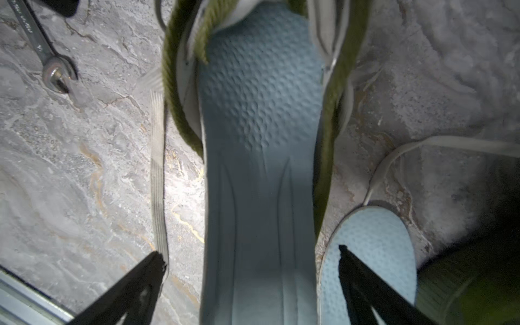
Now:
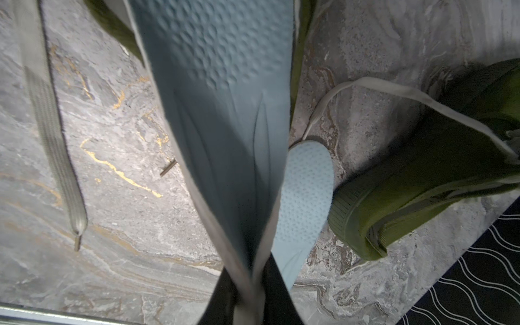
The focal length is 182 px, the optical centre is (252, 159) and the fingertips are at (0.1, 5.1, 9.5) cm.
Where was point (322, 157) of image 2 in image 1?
[392, 225]
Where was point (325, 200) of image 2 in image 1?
[406, 280]
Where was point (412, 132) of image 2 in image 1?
out of view
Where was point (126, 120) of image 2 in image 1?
[202, 190]
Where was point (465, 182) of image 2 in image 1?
out of view
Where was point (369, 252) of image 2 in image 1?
out of view
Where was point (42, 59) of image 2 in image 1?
[161, 153]
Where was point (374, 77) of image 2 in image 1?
[447, 135]
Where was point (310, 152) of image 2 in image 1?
[375, 219]
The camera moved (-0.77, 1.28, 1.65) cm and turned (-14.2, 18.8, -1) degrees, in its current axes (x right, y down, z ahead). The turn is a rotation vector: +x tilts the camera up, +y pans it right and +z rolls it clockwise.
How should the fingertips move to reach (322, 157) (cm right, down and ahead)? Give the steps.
In image 1: (392, 225)
Lens distortion: small, but non-square pixels can throw off triangulation
Depth by eye ≈ 18.5 cm
Right of the camera = (x - centre x) · depth / focal length = (322 - 252) · 18.5 / 182 = 7.1 cm
Down from the camera = (y - centre y) · depth / focal length = (157 - 159) · 18.5 / 182 = -0.2 cm
From the fingertips = (right, down, depth) - fingertips = (7.1, -0.2, 18.5) - (0.1, 5.1, 9.5) = (7.0, -5.3, 9.0) cm
Between the fingers? no
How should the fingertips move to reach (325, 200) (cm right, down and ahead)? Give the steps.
In image 1: (406, 280)
Lens distortion: small, but non-square pixels can throw off triangulation
Depth by eye ≈ 20.3 cm
Right of the camera ≈ 8.2 cm
Down from the camera ≈ 4.3 cm
From the fingertips = (right, down, depth) - fingertips = (8.2, 4.3, 20.3) - (0.1, 5.1, 9.5) = (8.1, -0.8, 10.8) cm
Between the fingers? no
